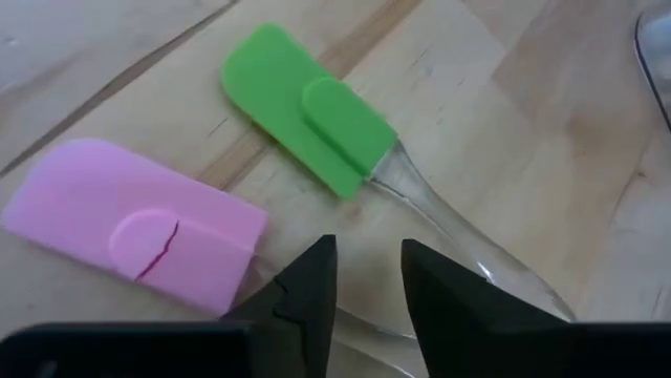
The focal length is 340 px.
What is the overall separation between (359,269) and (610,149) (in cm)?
13.2

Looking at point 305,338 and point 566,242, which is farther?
point 566,242

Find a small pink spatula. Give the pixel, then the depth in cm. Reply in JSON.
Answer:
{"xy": [136, 226], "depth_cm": 8.2}

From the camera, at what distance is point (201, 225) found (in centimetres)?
8.7

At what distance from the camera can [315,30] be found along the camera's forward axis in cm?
11.2

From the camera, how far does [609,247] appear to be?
0.462 ft

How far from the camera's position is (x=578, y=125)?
0.146m

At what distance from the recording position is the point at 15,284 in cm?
7.7

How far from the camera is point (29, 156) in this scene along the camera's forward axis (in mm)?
81

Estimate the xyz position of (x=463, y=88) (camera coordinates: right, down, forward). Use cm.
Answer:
(4.8, -3.9, 12.8)

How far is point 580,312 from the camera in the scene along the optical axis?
130mm

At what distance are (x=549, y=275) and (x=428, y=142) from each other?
0.070 metres

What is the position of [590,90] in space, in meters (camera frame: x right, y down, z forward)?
(0.114, -0.046, 0.152)

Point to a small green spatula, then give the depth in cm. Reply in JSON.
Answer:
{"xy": [304, 110], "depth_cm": 10.1}

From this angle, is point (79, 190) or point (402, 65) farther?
point (402, 65)

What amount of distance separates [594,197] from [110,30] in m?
0.184

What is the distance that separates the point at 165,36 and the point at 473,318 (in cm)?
10.6

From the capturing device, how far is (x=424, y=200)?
11.5cm
